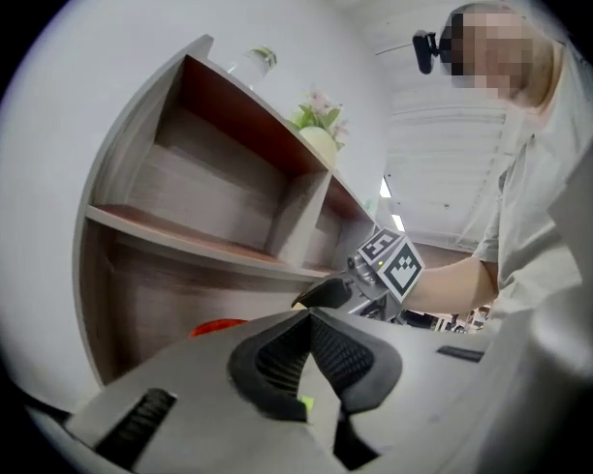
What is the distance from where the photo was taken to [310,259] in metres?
0.485

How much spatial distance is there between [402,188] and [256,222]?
9.951 feet

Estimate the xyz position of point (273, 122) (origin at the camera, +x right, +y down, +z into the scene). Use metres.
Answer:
(-0.036, -0.176, 0.190)

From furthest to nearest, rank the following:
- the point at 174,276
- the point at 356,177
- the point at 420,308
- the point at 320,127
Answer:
1. the point at 356,177
2. the point at 320,127
3. the point at 174,276
4. the point at 420,308

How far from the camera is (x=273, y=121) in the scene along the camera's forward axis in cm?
18.9

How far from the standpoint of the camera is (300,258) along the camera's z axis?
271mm

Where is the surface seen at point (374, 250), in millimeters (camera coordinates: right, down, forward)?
(109, 18, 189)

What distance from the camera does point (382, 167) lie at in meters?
0.808

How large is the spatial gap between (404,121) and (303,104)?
6.048ft

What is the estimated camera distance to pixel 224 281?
0.304 m

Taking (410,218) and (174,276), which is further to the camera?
(410,218)

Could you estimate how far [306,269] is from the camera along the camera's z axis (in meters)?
0.293

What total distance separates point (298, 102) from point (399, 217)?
11.766 ft

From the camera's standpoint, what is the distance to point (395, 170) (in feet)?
6.629

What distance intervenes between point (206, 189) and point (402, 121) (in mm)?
2091

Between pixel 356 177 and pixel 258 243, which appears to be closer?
pixel 258 243

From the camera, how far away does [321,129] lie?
0.267 metres

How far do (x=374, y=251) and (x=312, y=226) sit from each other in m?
0.123

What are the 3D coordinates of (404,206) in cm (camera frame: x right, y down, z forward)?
(245.7, -70.2, 284.6)

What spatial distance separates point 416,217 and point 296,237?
404.5cm

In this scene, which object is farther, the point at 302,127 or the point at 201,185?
the point at 302,127

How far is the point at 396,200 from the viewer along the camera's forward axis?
2805mm

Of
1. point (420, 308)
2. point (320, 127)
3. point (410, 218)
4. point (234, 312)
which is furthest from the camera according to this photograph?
point (410, 218)
